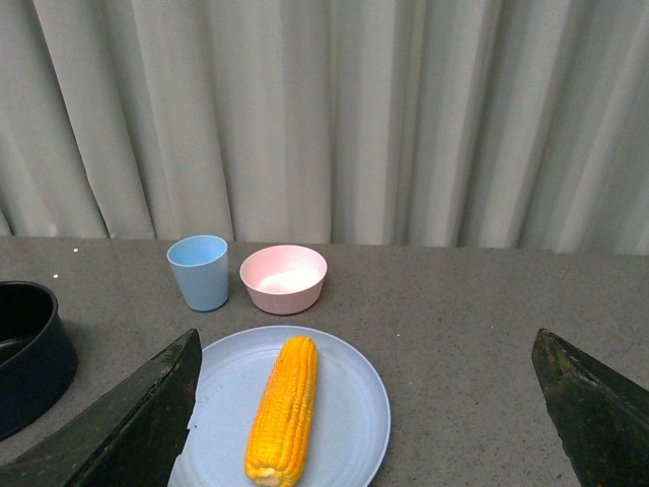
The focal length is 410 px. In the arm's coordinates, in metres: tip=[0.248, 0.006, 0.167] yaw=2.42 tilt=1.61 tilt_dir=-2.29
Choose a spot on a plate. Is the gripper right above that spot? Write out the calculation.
Plate: pixel (350, 426)
Spot straight below the gripper: below the image
Gap right in the image ≈ 0.008 m
Gap up in the image ≈ 0.183 m
Image right, in the arm's axes = (cos(yaw), sin(yaw)) = (cos(2.42), sin(2.42)) = (-0.751, 0.661)
Image up, in the arm's axes = (-sin(yaw), cos(yaw)) = (-0.661, -0.751)
Move = gap right × image right + gap up × image up = 0.008 × (-0.751, 0.661) + 0.183 × (-0.661, -0.751) = (-0.127, -0.132) m
Target = tip + move = (0.248, 0.006) + (-0.127, -0.132) = (0.121, -0.126) m
Length of the move = √((-0.127)² + (-0.132)²) = 0.183 m
Lined up (within 0.02 m)? 0.183 ≥ 0.02, so no
